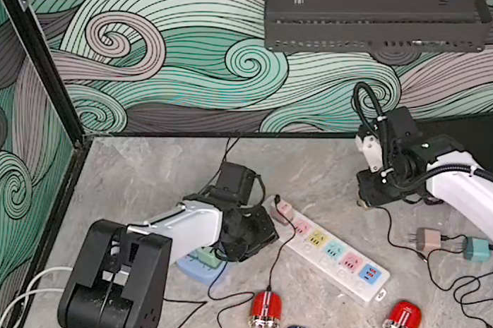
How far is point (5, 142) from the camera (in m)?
0.988
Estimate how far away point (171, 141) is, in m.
1.223
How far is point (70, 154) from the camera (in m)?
1.266
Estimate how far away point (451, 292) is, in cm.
97.0
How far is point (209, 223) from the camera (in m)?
0.731
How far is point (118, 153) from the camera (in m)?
1.204
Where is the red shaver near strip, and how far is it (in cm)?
(266, 307), 91.9 cm
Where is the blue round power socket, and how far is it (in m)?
(195, 270), 0.972 m
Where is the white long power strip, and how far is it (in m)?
(325, 256), 0.990 m
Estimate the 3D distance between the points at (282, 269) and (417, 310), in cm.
26.5
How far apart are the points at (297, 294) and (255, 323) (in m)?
0.102
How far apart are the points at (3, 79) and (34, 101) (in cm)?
11.6
